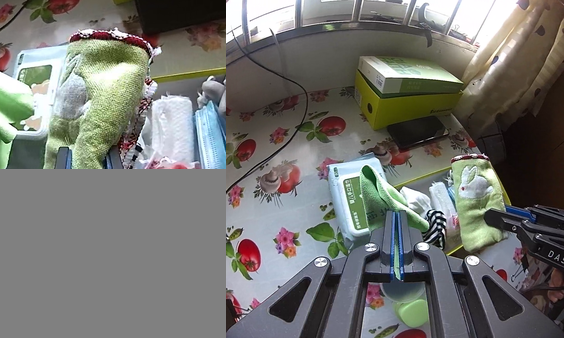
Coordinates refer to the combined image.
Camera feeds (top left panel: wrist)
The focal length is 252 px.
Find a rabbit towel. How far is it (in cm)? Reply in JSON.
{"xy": [98, 105], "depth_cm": 11.6}
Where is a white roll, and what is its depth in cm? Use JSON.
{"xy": [172, 126], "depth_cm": 24.0}
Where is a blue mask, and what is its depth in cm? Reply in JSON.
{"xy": [220, 142], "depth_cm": 20.4}
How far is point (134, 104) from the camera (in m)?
0.121
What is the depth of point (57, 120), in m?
0.132
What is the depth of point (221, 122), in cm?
21.5
